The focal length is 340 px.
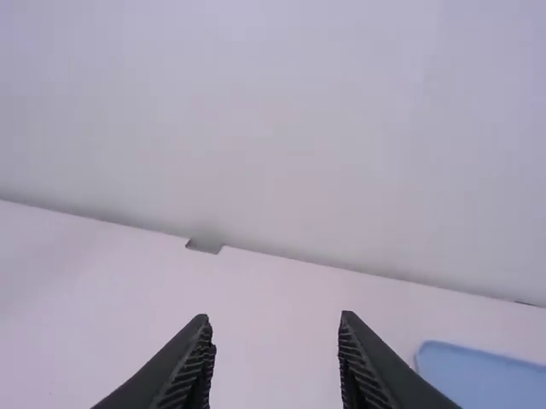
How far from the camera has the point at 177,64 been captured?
1.749 feet

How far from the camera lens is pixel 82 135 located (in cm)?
62.2

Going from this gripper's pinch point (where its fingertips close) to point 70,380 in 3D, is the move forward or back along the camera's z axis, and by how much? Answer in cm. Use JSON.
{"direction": "forward", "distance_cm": 27.7}

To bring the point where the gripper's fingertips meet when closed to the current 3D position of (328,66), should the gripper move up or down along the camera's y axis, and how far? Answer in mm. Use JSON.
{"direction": "up", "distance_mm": 244}

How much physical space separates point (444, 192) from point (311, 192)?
8.39 inches

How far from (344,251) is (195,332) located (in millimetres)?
556

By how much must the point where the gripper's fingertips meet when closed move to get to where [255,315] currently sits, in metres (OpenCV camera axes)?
(-0.028, 0.121, 0.391)

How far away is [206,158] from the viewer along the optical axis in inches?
23.24

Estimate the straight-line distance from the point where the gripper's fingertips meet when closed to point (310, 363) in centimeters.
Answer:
37.0

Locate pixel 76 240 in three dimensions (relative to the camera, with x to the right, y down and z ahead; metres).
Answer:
(-0.355, 0.058, 0.597)

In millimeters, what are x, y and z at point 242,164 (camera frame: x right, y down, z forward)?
(-54, -76, 581)

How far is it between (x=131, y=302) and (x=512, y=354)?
547 mm

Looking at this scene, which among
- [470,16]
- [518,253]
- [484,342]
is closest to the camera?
[470,16]

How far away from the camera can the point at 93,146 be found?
2.064ft

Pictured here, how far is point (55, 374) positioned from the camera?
0.376 meters

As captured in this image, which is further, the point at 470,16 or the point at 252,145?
the point at 252,145

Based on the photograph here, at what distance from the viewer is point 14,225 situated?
61.6 cm

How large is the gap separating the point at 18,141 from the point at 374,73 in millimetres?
682

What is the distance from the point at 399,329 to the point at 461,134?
0.303 metres

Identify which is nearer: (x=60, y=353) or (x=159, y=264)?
(x=60, y=353)

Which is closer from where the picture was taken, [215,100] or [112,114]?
[215,100]

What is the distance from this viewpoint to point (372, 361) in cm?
6.5

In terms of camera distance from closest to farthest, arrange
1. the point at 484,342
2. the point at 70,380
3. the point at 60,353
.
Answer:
the point at 70,380 < the point at 60,353 < the point at 484,342

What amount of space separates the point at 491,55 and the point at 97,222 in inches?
28.06

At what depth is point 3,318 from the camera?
1.429ft

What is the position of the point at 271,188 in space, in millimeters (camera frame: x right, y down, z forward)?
(-4, -35, 589)

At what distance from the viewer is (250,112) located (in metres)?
0.540
